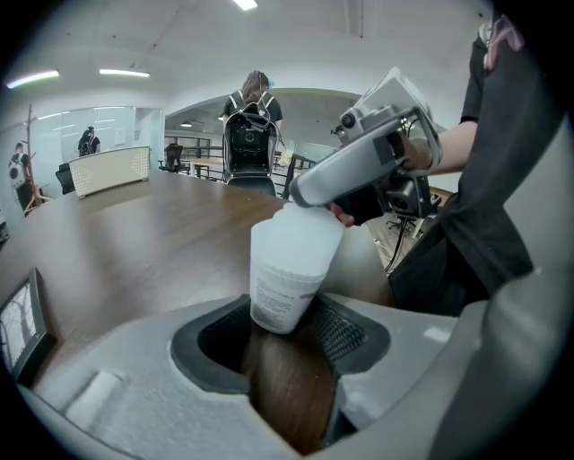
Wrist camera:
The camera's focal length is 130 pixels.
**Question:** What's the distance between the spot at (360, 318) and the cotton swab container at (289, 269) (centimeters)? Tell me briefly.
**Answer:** It comes to 5.2 cm.

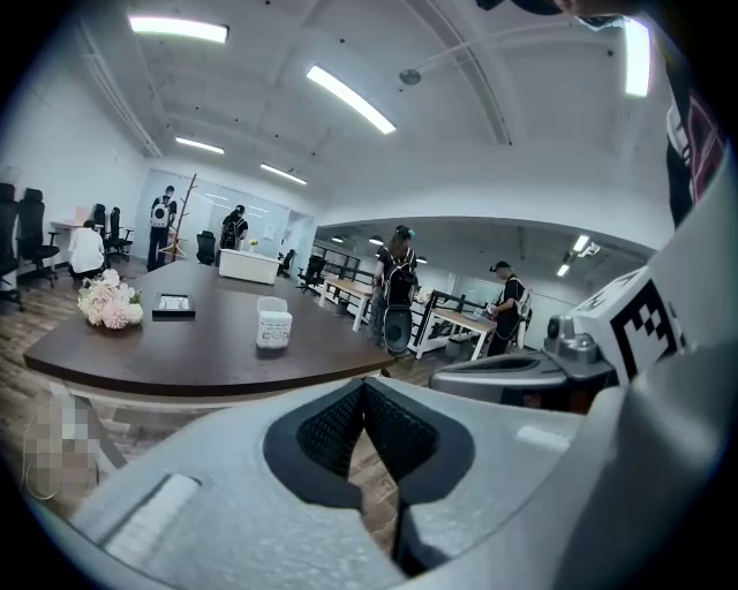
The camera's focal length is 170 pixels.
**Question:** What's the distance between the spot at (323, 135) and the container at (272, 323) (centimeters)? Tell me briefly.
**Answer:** It comes to 443.9 cm.

